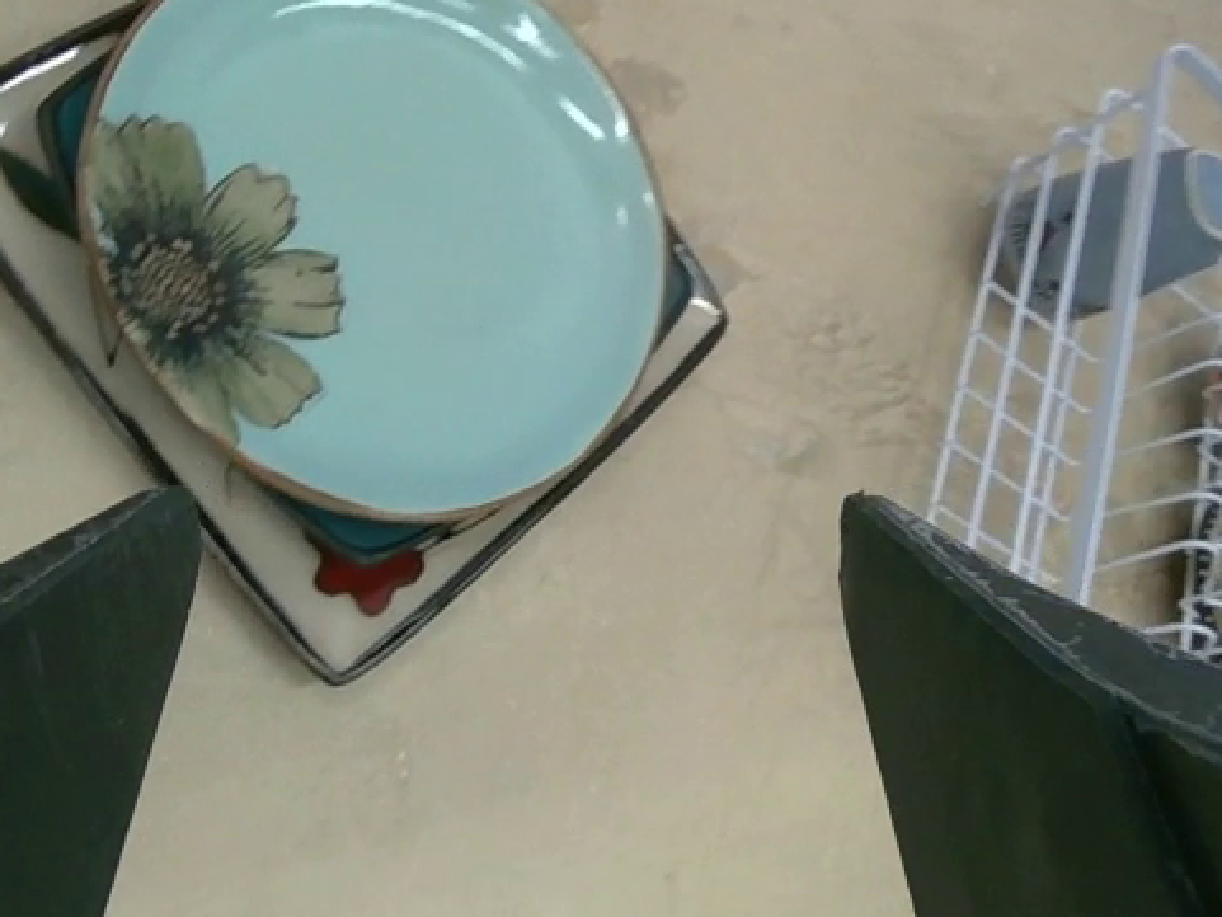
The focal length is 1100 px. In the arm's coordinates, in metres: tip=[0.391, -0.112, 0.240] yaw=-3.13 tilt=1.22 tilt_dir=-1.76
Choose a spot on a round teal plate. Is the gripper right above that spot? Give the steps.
Round teal plate: at (377, 234)
Spot straight below the gripper: (188, 614)
Gap right in the picture ~ 0.040 m
Gap up in the picture ~ 0.122 m
Picture right, in the arm's axes = (cos(yaw), sin(yaw)) = (cos(-3.13), sin(-3.13)) = (-1.000, -0.012)
Picture up, in the arm's axes = (-sin(yaw), cos(yaw)) = (0.012, -1.000)
Move = gap right * picture right + gap up * picture up = 0.040 * (-1.000, -0.012) + 0.122 * (0.012, -1.000) = (-0.039, -0.122) m
New position = tip + move = (0.391, -0.112) + (-0.039, -0.122) = (0.352, -0.234) m
Length of the move = sqrt((-0.039)**2 + (-0.122)**2) = 0.128 m
Lined up (within 0.02 m)? 0.128 >= 0.02, so no
